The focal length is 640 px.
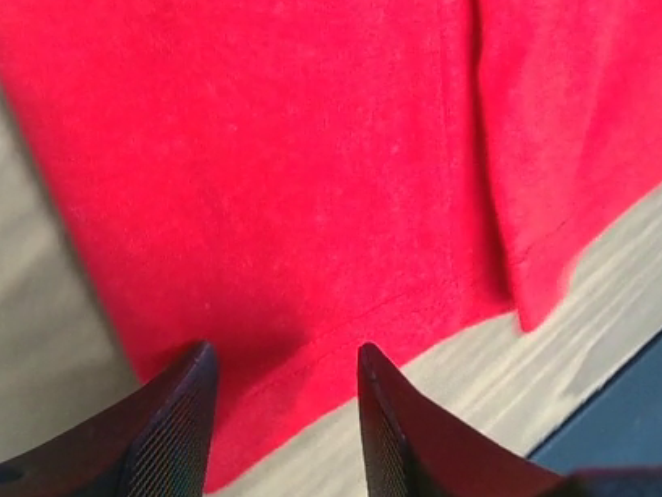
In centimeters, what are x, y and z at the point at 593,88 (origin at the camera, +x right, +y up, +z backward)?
(7.6, 4.6, -18.7)

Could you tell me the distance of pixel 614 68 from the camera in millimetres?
192

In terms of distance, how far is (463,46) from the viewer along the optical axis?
15.6 centimetres

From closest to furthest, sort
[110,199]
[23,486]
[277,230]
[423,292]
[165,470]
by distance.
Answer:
[23,486] < [165,470] < [110,199] < [277,230] < [423,292]

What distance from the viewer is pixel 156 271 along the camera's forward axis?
0.133 meters

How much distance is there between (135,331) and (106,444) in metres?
0.055

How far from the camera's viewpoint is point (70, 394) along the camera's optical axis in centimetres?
13.5

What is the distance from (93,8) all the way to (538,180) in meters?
0.128

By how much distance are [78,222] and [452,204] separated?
9.8cm

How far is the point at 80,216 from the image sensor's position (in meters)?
0.121

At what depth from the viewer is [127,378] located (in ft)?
0.465

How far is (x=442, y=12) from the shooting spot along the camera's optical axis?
0.148 metres

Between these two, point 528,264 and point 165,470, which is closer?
point 165,470

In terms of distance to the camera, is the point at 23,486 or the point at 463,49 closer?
the point at 23,486

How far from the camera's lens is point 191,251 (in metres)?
0.136

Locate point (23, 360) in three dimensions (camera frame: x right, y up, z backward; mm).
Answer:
(-63, -23, -127)

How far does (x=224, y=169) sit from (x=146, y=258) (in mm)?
25

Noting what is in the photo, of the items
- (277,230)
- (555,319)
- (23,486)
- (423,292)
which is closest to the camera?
(23,486)

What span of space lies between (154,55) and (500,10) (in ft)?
0.281

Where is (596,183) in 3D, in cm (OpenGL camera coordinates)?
(8.5, 2.1, -20.6)

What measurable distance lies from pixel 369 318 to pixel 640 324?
0.156m

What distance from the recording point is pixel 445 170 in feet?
0.551
